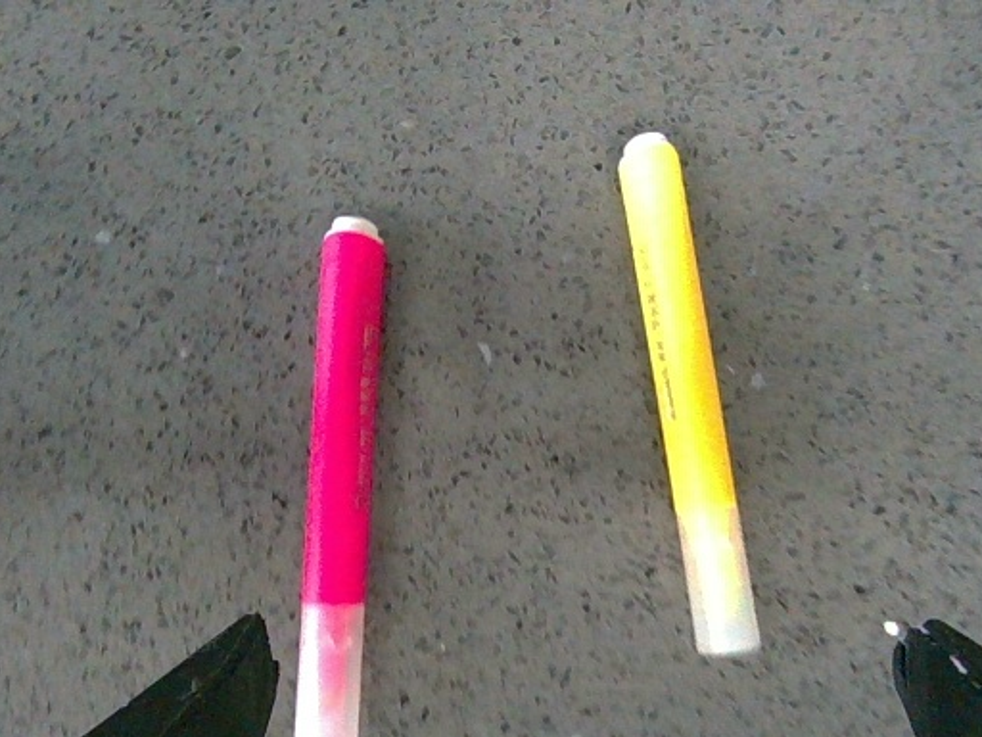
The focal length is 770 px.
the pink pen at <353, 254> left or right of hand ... Left
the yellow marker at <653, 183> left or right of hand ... Right
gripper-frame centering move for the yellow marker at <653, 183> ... 3cm to the right / 4cm up
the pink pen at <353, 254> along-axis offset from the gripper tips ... 11cm
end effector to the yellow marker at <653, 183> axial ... 12cm
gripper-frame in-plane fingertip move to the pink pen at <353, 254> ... 5cm to the left / 2cm up
